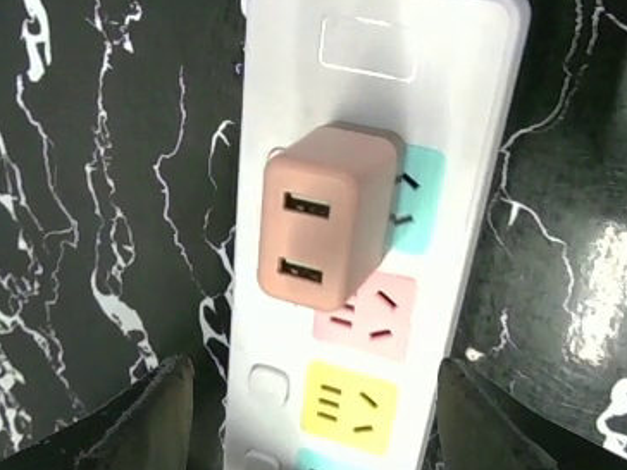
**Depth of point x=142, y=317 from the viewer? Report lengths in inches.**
I'd say 11.9 inches.

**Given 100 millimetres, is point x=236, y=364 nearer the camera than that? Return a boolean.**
False

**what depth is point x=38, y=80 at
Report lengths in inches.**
It's roughly 10.8 inches from the lens.

